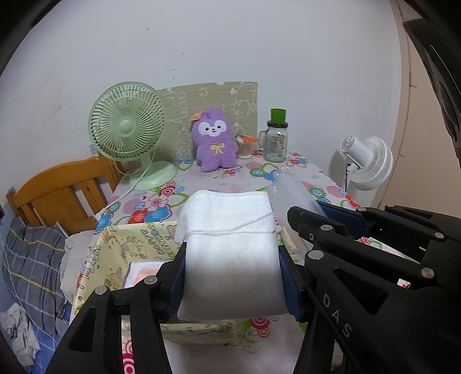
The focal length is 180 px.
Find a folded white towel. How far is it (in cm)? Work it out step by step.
Position in the image: (230, 244)
Endpoints: (185, 256), (278, 251)
Span in the image = √((278 - 185)² + (256 - 251)²) = 93 px
True span ≈ 5.7 cm
Distance from the camera = focal length · true span / span in the image = 180 · 5.7 / 93 = 11.0 cm
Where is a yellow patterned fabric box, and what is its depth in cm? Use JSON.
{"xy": [112, 259], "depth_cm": 23.0}
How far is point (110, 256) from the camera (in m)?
0.226
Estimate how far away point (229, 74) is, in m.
0.517
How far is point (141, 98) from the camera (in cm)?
33.2
